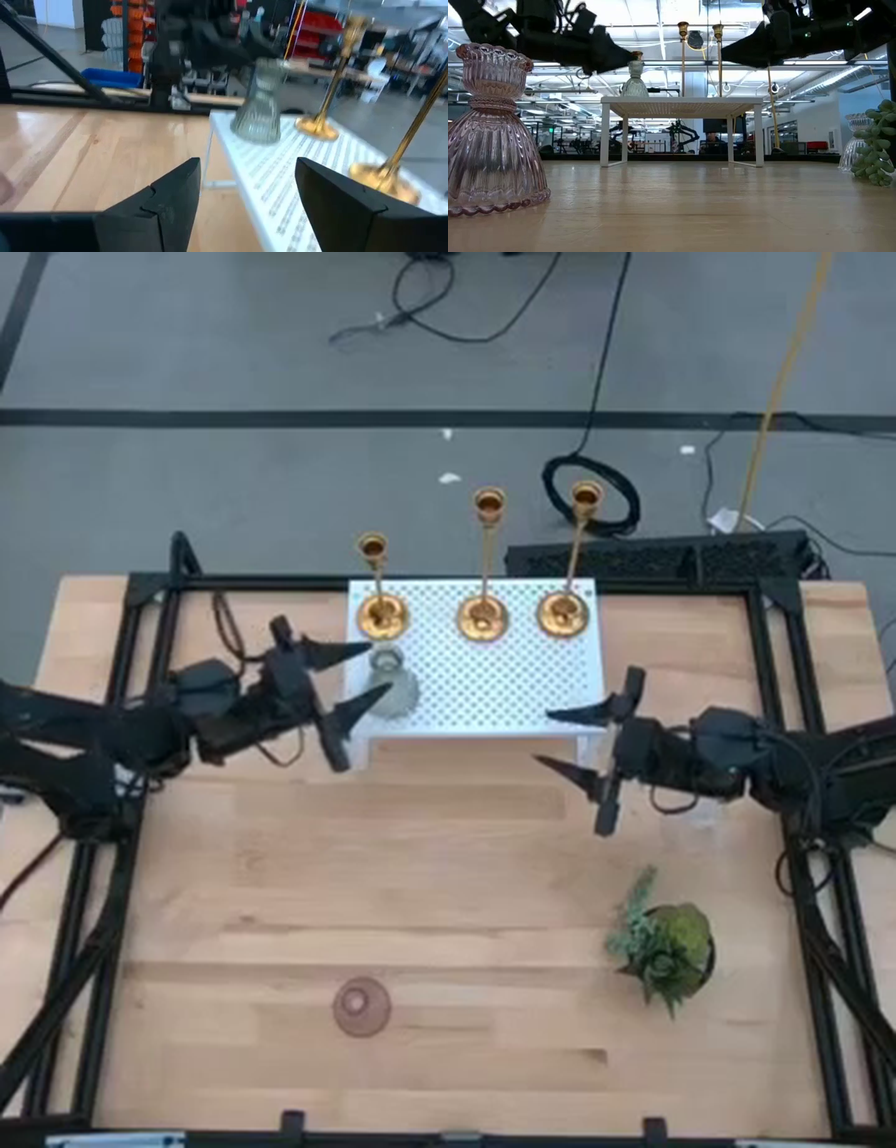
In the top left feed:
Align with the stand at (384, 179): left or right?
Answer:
Right
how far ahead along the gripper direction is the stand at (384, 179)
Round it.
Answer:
0.10 metres
